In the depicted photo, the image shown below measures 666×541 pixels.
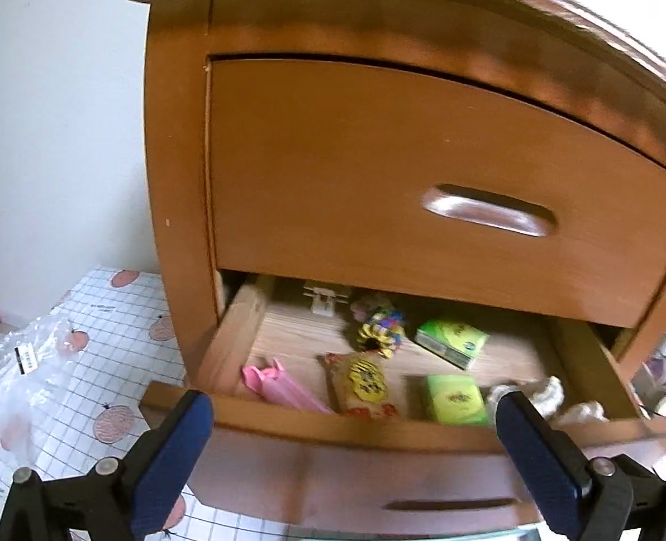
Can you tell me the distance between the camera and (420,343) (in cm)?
33.7

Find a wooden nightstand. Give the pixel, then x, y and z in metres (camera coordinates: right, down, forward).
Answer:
(410,148), at (0.045, -0.072, 0.189)

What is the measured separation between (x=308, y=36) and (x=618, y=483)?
22.5 centimetres

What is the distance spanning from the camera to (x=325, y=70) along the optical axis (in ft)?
0.55

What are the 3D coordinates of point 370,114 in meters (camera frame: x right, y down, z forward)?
(0.020, -0.089, 0.181)

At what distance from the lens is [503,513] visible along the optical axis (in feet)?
0.61

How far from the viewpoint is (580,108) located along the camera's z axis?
154mm

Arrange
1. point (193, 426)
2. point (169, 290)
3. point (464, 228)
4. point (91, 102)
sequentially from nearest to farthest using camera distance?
point (193, 426) < point (464, 228) < point (169, 290) < point (91, 102)

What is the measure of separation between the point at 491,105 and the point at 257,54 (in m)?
0.14

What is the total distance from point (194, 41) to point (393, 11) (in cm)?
11.4

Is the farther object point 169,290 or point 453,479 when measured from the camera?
point 169,290

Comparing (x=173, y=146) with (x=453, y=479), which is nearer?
(x=453, y=479)

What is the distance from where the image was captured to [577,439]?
0.455 feet

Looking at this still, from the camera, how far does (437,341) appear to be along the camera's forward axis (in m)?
0.32

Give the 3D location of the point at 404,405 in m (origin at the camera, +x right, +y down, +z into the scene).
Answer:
(0.061, 0.116, 0.276)

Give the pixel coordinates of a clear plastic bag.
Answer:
(19, 377)

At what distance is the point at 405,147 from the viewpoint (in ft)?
0.62

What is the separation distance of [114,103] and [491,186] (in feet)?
2.31

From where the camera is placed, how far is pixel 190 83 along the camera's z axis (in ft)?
0.57
